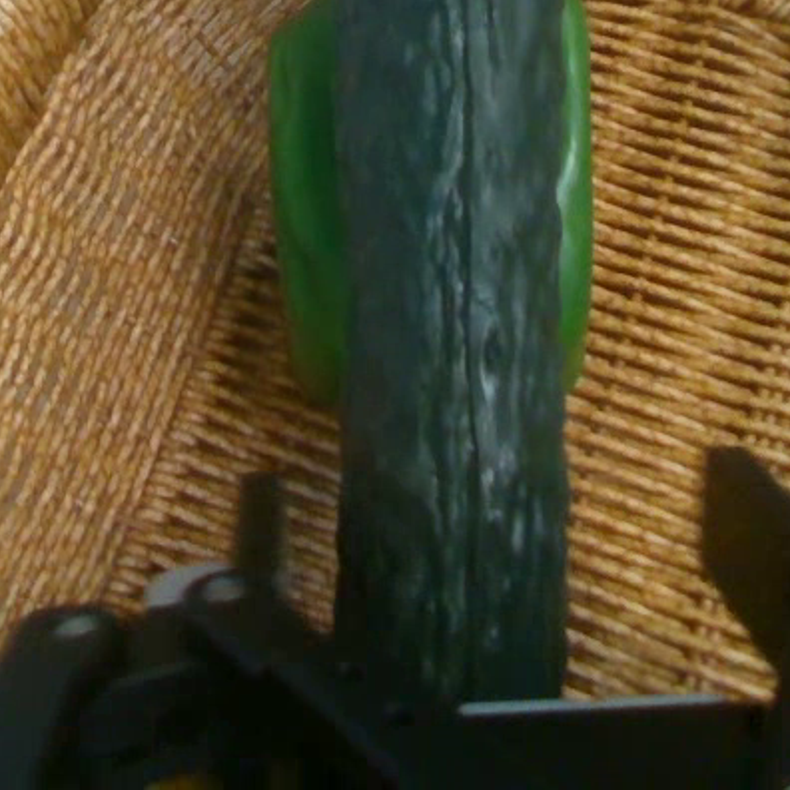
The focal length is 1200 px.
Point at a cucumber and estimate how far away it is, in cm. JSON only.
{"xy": [449, 232], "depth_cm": 17.7}
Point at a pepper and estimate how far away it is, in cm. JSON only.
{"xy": [304, 232], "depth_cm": 22.0}
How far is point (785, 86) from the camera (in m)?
0.278
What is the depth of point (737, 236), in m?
0.267
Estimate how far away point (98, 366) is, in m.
0.260
